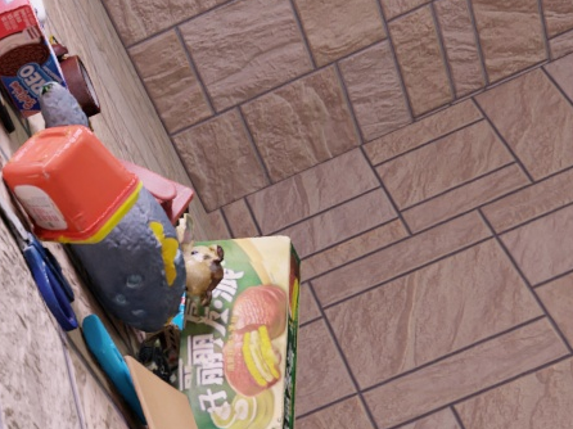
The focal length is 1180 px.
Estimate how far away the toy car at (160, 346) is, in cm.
128.2
